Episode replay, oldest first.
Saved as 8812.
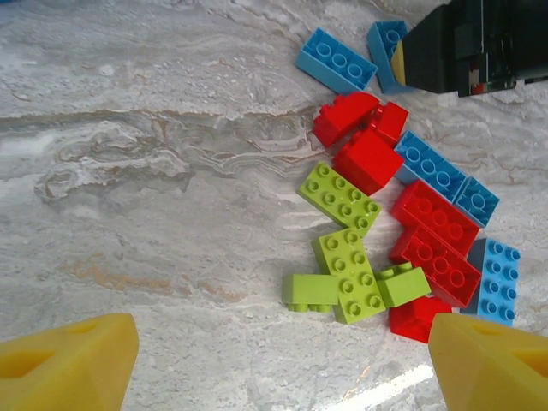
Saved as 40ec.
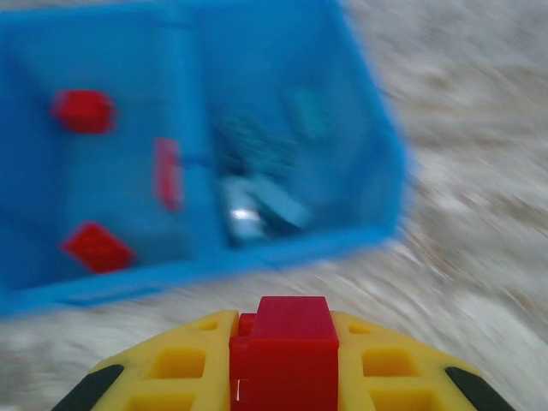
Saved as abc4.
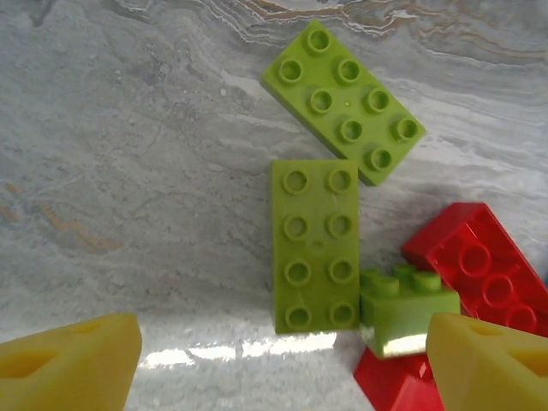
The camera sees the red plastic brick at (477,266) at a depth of five inches.
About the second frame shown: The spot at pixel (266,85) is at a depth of fifteen inches.
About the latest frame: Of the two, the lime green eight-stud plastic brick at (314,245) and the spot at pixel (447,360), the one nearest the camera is the spot at pixel (447,360).
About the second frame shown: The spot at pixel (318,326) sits three inches from the camera.
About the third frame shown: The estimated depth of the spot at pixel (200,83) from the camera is five inches.
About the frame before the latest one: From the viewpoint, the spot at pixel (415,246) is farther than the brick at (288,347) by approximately eleven inches.
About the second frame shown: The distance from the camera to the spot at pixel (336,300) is twelve inches.
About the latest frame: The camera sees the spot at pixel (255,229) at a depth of five inches.
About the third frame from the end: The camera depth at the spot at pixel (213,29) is twelve inches.
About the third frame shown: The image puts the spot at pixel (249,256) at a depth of five inches.
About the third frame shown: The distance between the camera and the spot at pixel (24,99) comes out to five inches.
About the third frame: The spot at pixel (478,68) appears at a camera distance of six inches.
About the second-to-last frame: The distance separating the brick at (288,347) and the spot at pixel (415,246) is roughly twelve inches.
